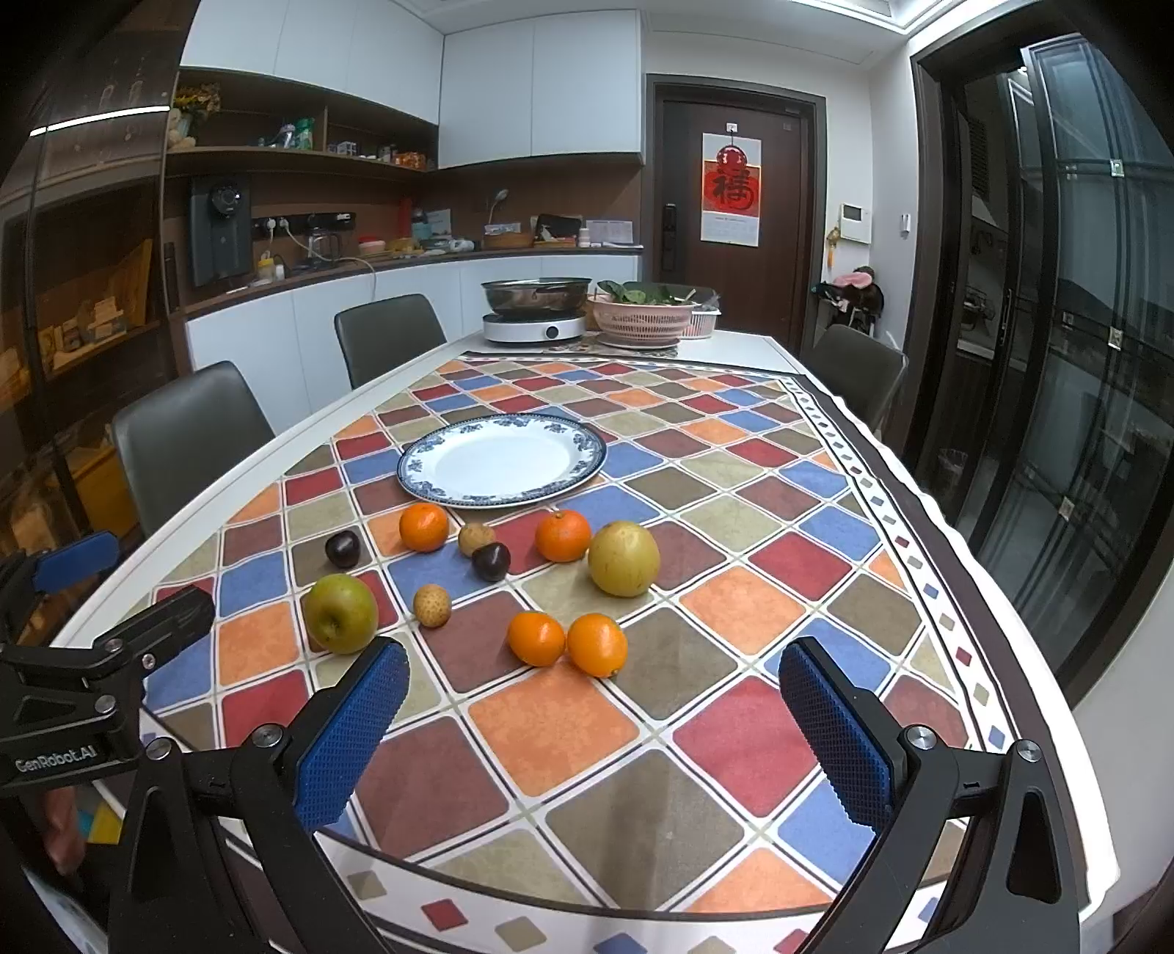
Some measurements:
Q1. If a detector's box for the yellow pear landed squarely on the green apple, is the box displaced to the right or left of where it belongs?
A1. Left

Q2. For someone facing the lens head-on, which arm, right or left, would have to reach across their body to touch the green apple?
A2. Left

